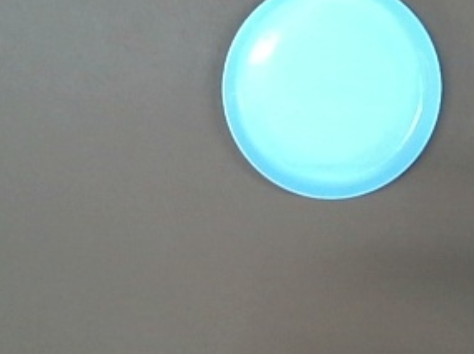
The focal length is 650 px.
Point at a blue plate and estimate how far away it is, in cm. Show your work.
Location: (331, 77)
Edges: (223, 88), (439, 88)
Span in pixels = 439 - 223 = 216 px
Actual span: about 18.5 cm
Distance from the camera = focal length * actual span / span in pixels = 650 * 18.5 / 216 = 55.7 cm
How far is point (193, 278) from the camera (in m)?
0.597
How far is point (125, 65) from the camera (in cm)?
56.2
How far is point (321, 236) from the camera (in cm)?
59.0
